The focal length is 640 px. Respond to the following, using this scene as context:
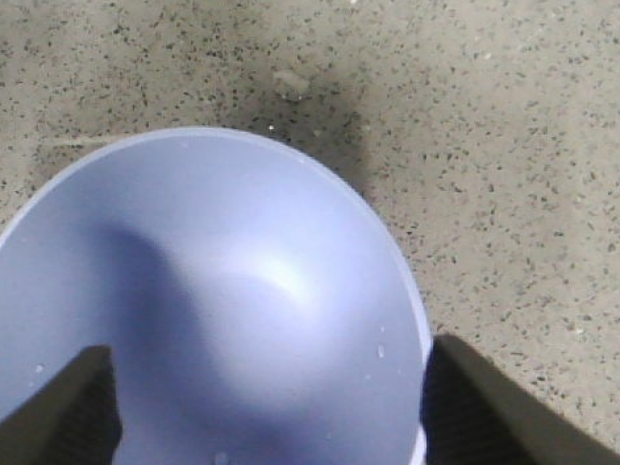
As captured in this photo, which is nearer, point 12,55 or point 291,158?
point 291,158

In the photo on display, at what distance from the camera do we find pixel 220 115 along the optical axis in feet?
0.935

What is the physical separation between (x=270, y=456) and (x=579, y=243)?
0.472ft

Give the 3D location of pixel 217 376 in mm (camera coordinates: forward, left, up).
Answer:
(259, 37, -58)

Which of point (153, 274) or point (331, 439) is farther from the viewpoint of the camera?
point (153, 274)

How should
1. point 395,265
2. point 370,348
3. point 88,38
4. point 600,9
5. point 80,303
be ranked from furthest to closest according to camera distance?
point 88,38 → point 600,9 → point 80,303 → point 370,348 → point 395,265

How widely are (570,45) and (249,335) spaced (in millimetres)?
178

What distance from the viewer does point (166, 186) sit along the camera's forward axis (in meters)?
0.235

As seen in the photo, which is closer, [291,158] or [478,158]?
[291,158]

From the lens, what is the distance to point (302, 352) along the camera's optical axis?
25.4cm

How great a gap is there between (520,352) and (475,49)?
0.126 metres

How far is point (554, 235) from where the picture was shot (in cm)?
26.1

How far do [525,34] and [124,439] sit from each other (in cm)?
22.8

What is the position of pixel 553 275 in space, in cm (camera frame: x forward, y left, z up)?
(25.9, -9.4, -1.7)

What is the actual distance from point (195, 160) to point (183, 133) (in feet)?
0.046

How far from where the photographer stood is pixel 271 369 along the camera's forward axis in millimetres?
256

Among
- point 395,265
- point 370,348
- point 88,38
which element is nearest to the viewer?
point 395,265

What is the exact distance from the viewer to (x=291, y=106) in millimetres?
282

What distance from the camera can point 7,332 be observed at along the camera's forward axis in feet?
0.732

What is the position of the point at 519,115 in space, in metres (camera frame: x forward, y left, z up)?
(0.270, -0.086, 0.048)

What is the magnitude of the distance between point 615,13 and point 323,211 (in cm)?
15.7

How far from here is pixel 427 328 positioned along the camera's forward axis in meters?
0.191

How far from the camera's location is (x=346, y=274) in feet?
0.750
